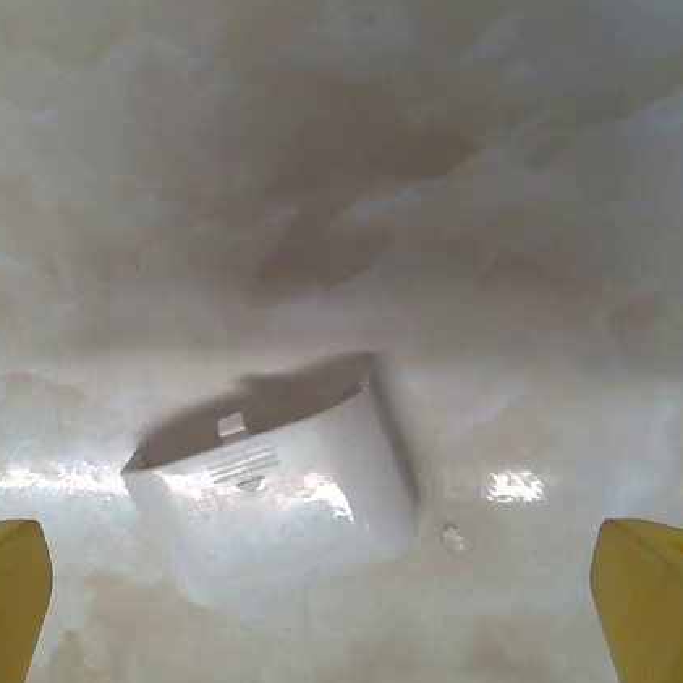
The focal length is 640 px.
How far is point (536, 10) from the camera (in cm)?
11.0
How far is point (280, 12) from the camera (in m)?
0.113
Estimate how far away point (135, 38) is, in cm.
11.6
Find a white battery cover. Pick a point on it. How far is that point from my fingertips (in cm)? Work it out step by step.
Where the fingertips would meet: pixel (321, 551), depth ≈ 9.3 cm
White battery cover: pixel (277, 491), depth ≈ 12.3 cm
Ahead = object depth - fingertip depth = 12.3 - 9.3 = 3.0 cm
Right of the fingertips ≈ -0.8 cm
Down from the fingertips ≈ 0.0 cm
Straight-line distance = √(ahead² + right² + down²) = √(3.0² + (-0.8)² + 0.0²) = 3.1 cm
